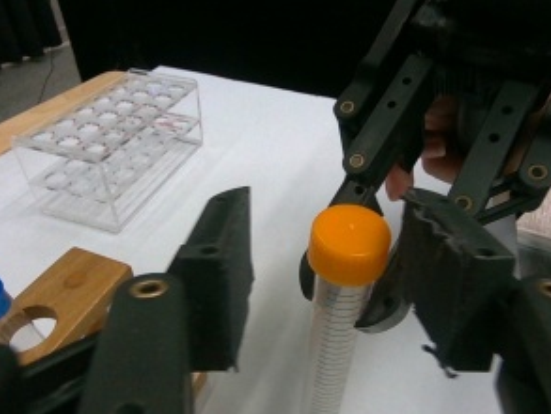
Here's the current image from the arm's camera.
**Question:** What's the camera's distance to the spot at pixel x=249, y=326? Use a full sentence.
**Answer:** The range from the camera to the spot at pixel x=249, y=326 is 27.3 centimeters.

**Question:** Where along the depth axis is the spot at pixel x=463, y=40, counting from the camera? Use a full sentence.
**Answer:** In camera coordinates, the spot at pixel x=463, y=40 has a depth of 13.7 centimeters.

**Question:** Please determine how far apart the spot at pixel x=237, y=298 and the spot at pixel x=431, y=292 are. Use a full sentence.
**Answer:** The straight-line distance between the spot at pixel x=237, y=298 and the spot at pixel x=431, y=292 is 4.1 centimeters.

**Question:** what depth is the spot at pixel x=83, y=127 at
Use a full sentence.
**Answer:** The spot at pixel x=83, y=127 sits 32.1 centimeters from the camera.

**Question:** I'm trying to figure out if the spot at pixel x=431, y=292 or the spot at pixel x=407, y=398 is closer to the camera. Which? Use a full sentence.
**Answer:** In the comparison between the spot at pixel x=431, y=292 and the spot at pixel x=407, y=398, the closer to the camera is the spot at pixel x=431, y=292.

**Question:** Let me know the depth of the spot at pixel x=237, y=298. Use a full sentence.
**Answer:** The photo places the spot at pixel x=237, y=298 at a depth of 8.7 centimeters.

**Question:** Estimate the camera's range to the spot at pixel x=57, y=68. Use a full sentence.
**Answer:** The distance between the lens and the spot at pixel x=57, y=68 is 224.3 centimeters.

